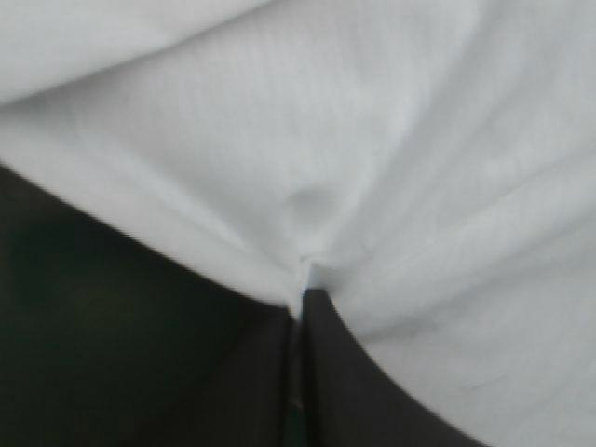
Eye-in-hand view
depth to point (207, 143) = 10 centimetres
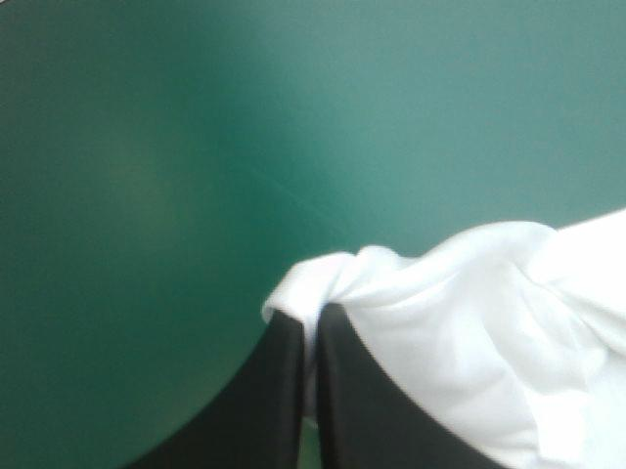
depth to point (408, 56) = 31 centimetres
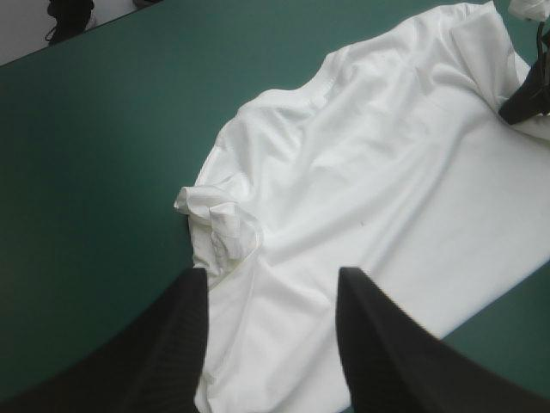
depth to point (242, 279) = 39 centimetres
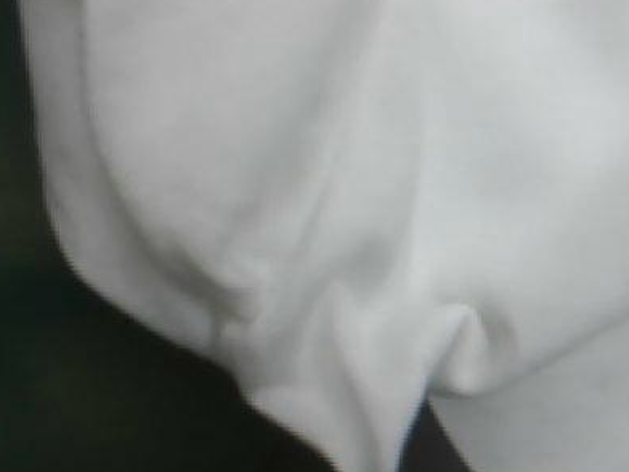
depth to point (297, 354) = 11 centimetres
